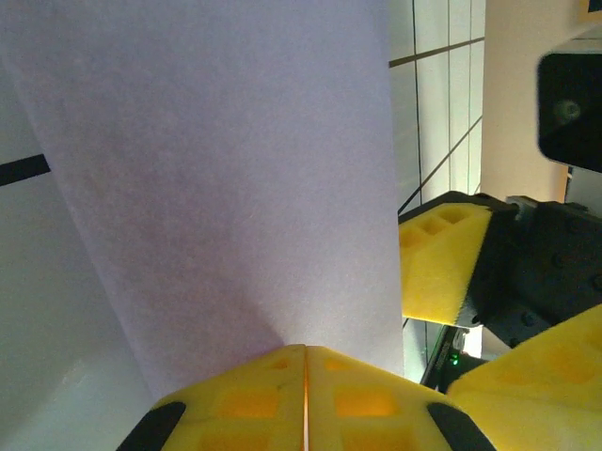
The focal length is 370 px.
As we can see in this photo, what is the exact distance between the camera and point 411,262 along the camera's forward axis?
0.477ft

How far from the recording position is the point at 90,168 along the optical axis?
8.3 cm

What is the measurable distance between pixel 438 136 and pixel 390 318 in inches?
9.65

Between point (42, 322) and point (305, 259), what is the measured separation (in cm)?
7.0

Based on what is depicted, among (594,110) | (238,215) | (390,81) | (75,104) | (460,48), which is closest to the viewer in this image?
(75,104)

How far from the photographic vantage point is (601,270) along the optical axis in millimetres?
132

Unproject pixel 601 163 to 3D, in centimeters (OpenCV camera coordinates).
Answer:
(10.6, -2.2, 13.0)

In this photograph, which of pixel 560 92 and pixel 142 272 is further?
pixel 560 92

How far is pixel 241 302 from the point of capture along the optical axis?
0.106 m

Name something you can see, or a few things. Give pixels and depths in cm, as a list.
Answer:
- sheet (216, 169): 9.7 cm

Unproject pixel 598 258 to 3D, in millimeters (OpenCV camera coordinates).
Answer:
(108, 11, 132)

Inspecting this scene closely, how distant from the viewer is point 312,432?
0.059 meters

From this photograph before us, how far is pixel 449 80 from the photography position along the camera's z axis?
35.5cm

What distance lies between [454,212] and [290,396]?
0.118m

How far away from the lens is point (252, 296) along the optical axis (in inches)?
4.24

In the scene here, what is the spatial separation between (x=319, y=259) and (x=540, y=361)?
0.066 metres

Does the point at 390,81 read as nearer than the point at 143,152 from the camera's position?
No

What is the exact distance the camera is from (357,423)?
59 mm
